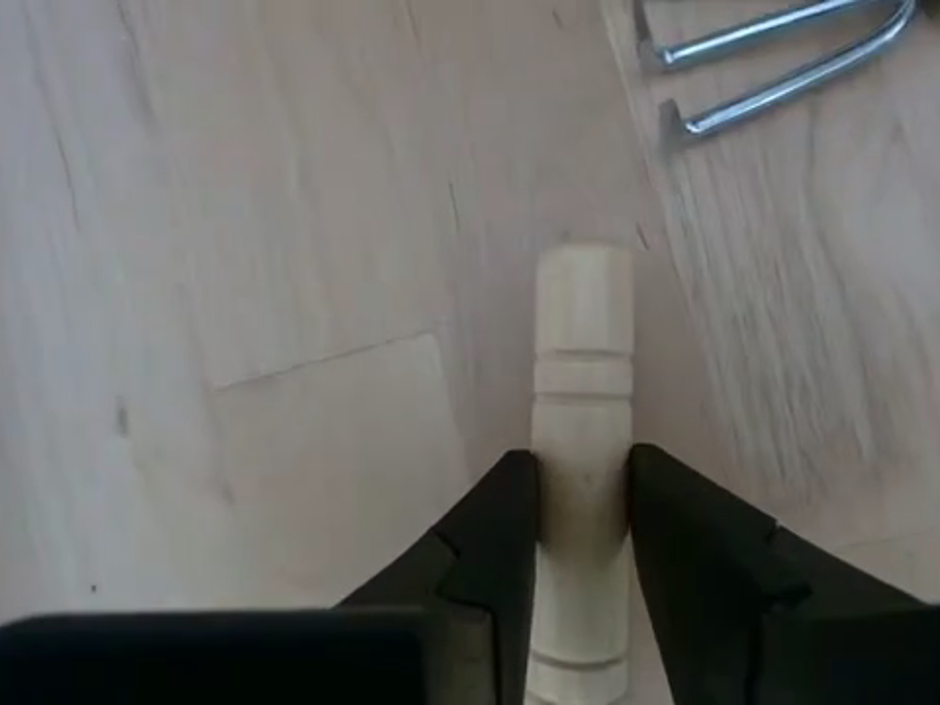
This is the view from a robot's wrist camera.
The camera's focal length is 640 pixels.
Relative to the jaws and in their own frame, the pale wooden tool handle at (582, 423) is 0.0 centimeters to the right, 1.3 centimeters up and 0.9 centimeters back.
